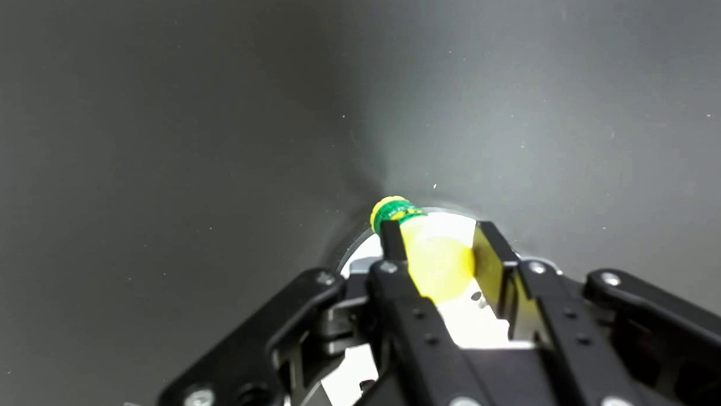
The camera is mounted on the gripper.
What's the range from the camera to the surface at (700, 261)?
0.342 meters
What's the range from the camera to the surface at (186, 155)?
0.291 meters
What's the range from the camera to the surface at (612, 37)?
0.297 meters
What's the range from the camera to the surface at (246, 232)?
0.306 meters
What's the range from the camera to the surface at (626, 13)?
0.295 meters
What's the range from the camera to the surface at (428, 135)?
0.302 meters
